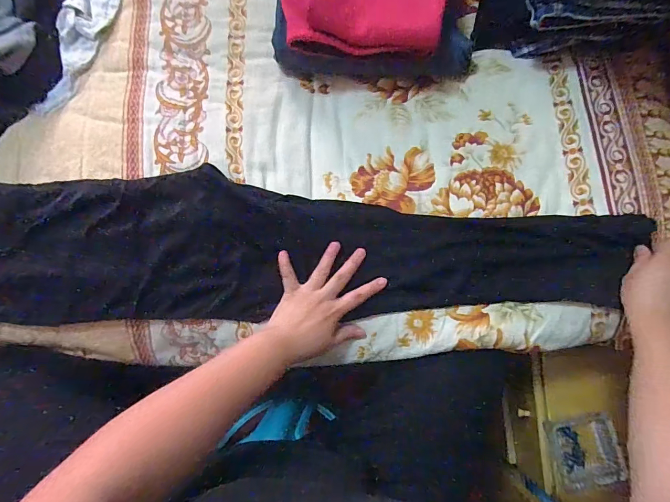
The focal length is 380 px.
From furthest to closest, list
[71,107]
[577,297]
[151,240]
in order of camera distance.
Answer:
[71,107]
[151,240]
[577,297]

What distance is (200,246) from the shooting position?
1.633 ft

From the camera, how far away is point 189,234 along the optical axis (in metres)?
0.499

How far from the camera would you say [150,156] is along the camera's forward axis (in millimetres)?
535

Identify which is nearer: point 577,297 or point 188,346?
point 577,297

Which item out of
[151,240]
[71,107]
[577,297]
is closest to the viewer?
[577,297]

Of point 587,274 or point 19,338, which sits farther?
point 19,338

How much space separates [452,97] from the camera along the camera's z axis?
0.529 metres

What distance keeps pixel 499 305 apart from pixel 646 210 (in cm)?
22.5

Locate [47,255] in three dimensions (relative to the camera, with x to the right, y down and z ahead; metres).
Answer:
(-0.382, 0.006, 0.526)

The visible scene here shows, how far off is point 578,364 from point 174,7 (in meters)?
0.850

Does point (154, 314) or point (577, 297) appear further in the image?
point (154, 314)

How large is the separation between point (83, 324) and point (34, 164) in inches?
9.19

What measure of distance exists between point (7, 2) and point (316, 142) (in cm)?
49.6

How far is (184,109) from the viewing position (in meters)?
0.549

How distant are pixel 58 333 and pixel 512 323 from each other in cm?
59.6

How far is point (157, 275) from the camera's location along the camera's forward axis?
0.507 metres

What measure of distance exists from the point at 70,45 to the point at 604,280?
826 millimetres

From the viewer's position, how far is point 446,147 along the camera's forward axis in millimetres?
512

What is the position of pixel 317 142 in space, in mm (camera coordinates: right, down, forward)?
(-23, -153, 533)

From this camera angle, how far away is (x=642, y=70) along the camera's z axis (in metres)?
0.501

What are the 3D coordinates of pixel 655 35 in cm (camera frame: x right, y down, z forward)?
(43.6, -29.3, 48.6)

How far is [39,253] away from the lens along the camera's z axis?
528mm
